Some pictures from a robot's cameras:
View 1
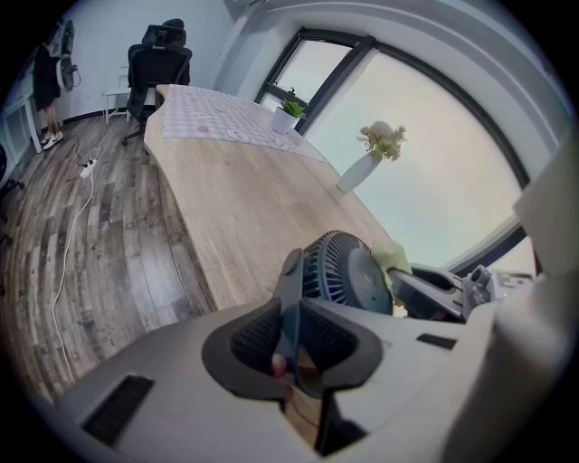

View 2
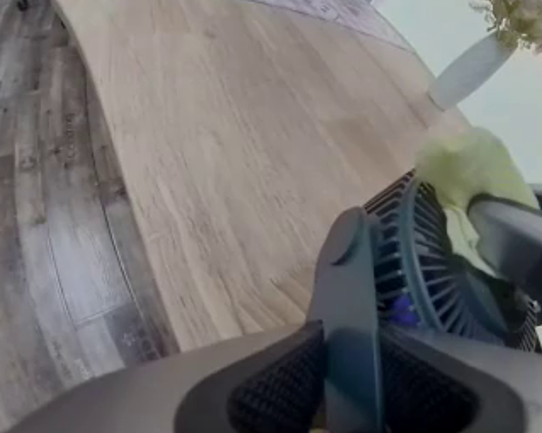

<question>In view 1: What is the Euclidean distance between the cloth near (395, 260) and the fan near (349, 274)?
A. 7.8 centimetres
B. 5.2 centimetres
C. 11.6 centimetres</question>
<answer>A.</answer>
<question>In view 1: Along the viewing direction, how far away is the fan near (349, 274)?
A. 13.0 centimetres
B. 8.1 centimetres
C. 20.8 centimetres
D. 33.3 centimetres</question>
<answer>A.</answer>
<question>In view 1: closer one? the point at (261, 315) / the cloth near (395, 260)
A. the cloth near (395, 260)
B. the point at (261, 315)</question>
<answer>B.</answer>
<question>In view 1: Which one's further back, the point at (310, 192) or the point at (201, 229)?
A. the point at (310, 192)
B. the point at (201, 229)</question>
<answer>A.</answer>
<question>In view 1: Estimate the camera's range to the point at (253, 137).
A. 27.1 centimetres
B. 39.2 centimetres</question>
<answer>B.</answer>
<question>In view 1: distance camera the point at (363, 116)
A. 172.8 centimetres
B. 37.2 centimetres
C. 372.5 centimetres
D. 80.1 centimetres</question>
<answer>D.</answer>
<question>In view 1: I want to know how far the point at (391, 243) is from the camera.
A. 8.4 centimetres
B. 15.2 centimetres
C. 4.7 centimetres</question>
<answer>B.</answer>
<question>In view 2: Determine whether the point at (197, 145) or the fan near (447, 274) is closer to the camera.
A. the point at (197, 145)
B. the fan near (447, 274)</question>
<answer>B.</answer>
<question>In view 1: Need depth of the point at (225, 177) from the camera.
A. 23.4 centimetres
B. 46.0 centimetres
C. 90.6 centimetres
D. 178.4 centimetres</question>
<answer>A.</answer>
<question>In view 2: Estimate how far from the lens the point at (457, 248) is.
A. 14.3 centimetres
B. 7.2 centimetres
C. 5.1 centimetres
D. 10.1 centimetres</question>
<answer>D.</answer>
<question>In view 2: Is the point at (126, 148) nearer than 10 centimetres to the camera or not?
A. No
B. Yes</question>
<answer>A.</answer>
